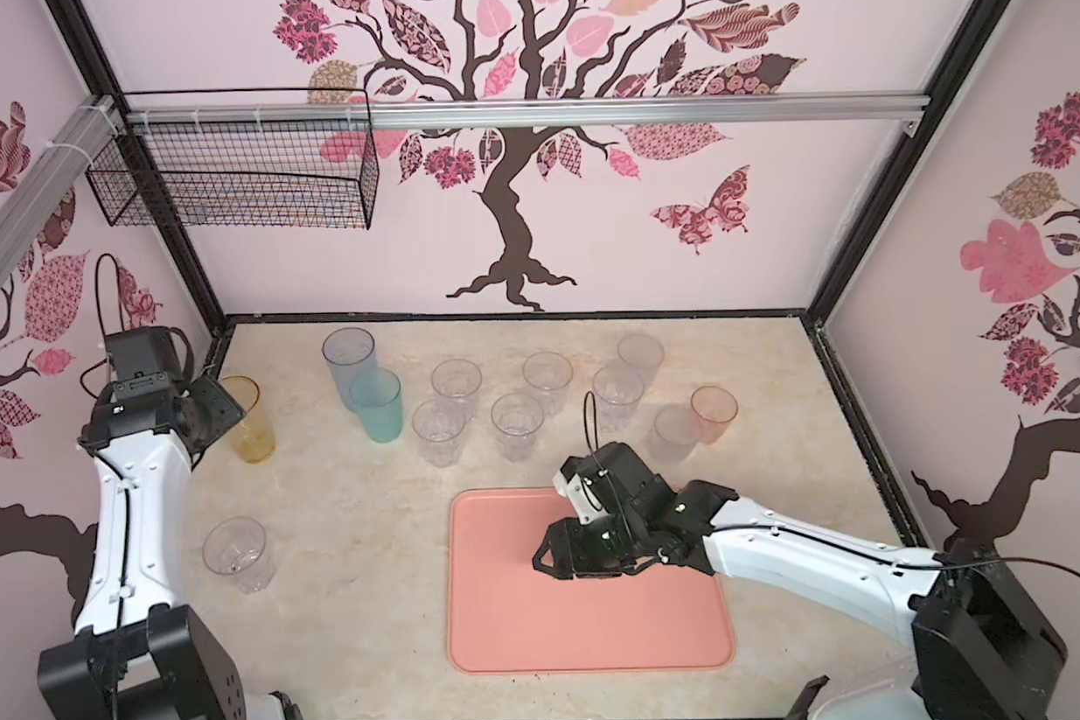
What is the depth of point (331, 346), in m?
1.018
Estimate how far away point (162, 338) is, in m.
0.639
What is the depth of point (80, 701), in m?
0.398
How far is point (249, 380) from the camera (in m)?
0.958
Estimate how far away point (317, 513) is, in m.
0.974
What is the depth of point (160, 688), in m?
0.447
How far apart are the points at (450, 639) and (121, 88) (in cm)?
89.6
